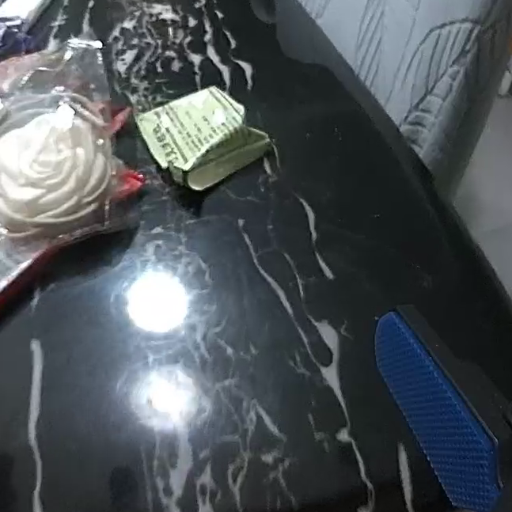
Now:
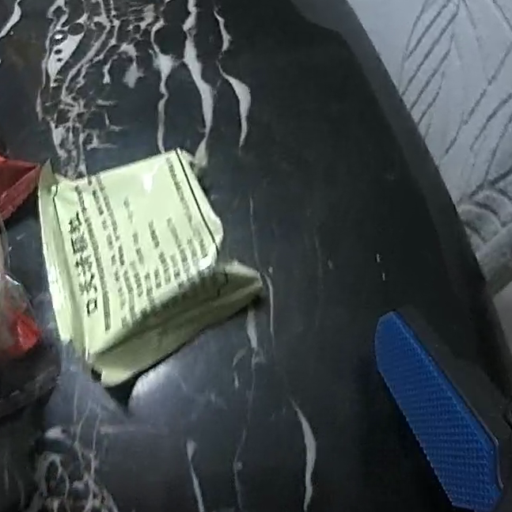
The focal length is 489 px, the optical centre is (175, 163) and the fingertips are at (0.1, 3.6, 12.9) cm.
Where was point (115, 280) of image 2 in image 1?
[186, 145]
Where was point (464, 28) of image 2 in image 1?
[389, 18]
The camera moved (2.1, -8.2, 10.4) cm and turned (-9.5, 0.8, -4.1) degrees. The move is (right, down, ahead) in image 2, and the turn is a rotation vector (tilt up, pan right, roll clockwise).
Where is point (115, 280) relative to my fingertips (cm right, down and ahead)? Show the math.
In image 1: (186, 145)
Lens distortion: small
With the camera's turn undone = (186, 145) rotated by (9.5, -0.8, 4.1) degrees = (184, 63)
Parallax in y = 63 - 280 = -217 px
Pixels from centre = 63 - 163 = -100 px
Depth = (focal length · move down - pixels from centre · move ahead) / parallax = (489 · (-8.2) - (-100) · 10.4) / (-217) = (-4009.8 - (-1040)) / (-217) = -2969.8 / (-217) = 13.7 cm
Right of the camera = (x - centre x) · depth / focal length = (115 - 175) · 13.7 / 489 = -1.7 cm
Down from the camera = (y - centre y) · depth / focal length = (280 - 163) · 13.7 / 489 = 3.3 cm
Offset = (right, down, depth) - fingertips = (-1.7, 3.3, 13.7) - (0.1, 3.6, 12.9) = (-1.8, -0.3, 0.8) cm
Between the fingers? maybe
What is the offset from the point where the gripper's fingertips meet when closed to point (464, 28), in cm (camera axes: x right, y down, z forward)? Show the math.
In image 1: (389, 18)
Lens distortion: large, but it mostly cancels out here
With the camera's turn undone = (389, 18) rotated by (9.5, -0.8, 4.1) degrees = (408, -57)
Parallax in y = -57 - 28 = -85 px
Pixels from centre = -57 - 163 = -220 px
Depth = (focal length · move down - pixels from centre · move ahead) / parallax = (489 · (-8.2) - (-220) · 10.4) / (-85) = (-4009.8 - (-2288)) / (-85) = -1721.8 / (-85) = 20.3 cm
Right of the camera ≈ 14.2 cm
Down from the camera ≈ -6.6 cm
Offset = (right, down, depth) - fingertips = (14.2, -6.6, 20.3) - (0.1, 3.6, 12.9) = (14.1, -10.2, 7.4) cm
Between the fingers? no
